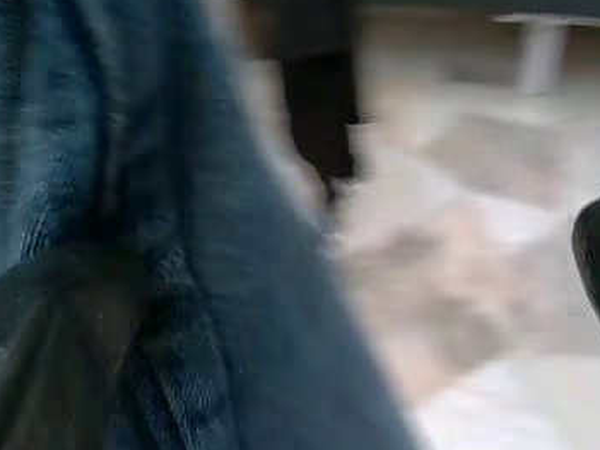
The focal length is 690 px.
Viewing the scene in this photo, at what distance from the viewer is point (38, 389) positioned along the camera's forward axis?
0.06 meters

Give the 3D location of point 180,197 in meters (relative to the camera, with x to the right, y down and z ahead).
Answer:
(-0.017, -0.004, 0.098)

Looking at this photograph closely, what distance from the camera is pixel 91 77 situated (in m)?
0.08

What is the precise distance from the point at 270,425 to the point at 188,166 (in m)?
0.05

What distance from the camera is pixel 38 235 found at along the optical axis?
0.09 m

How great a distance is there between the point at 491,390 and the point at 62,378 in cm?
91.0

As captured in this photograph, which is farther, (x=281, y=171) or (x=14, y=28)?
(x=281, y=171)

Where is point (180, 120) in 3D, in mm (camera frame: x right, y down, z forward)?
(-16, -14, 93)

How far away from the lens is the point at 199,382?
0.10 meters

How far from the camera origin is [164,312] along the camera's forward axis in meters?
0.10

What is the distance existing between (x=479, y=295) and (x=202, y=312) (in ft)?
3.20

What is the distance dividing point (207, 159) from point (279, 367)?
0.121 ft

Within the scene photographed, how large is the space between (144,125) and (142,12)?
14 mm

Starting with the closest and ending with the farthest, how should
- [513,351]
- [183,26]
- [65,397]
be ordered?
1. [65,397]
2. [183,26]
3. [513,351]

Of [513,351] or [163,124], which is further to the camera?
[513,351]

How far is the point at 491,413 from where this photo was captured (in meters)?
0.88

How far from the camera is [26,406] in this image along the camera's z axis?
0.193 feet

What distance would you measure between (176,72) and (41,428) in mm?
49

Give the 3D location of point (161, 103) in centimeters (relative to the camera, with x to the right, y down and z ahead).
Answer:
(-1.8, -1.6, 9.1)

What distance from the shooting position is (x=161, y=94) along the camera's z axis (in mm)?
90

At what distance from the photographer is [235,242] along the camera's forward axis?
103 mm

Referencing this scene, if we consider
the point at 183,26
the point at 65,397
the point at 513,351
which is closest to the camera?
the point at 65,397
